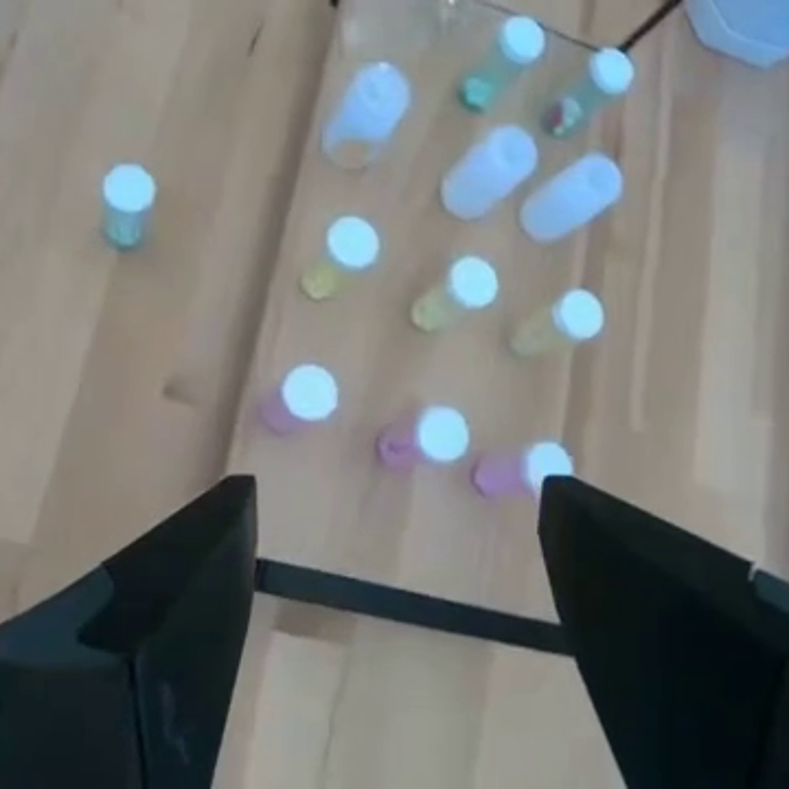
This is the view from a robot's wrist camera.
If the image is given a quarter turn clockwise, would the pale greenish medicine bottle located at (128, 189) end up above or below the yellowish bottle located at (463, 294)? above
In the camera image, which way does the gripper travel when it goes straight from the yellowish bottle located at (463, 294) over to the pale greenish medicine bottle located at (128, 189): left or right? left
